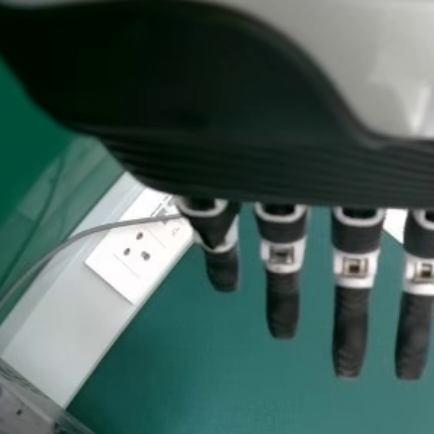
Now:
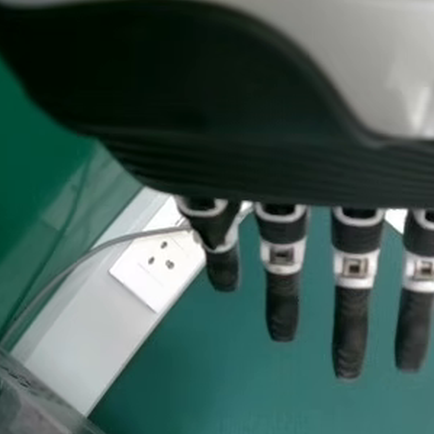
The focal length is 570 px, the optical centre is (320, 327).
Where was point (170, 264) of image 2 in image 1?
[146, 256]
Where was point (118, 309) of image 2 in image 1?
[94, 301]
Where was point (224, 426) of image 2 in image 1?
[201, 416]
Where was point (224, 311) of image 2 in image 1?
[200, 301]
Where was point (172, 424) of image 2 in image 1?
[148, 415]
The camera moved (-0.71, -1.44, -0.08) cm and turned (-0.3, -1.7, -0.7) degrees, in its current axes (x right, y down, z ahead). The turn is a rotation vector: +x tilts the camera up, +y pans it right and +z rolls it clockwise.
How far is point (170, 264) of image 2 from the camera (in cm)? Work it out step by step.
In image 1: (146, 256)
Lens distortion: too large to triangulate
Depth by eye ≈ 57.9 cm
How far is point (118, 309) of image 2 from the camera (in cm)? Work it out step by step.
In image 1: (94, 301)
Lens distortion: too large to triangulate
Depth by eye ≈ 56.7 cm
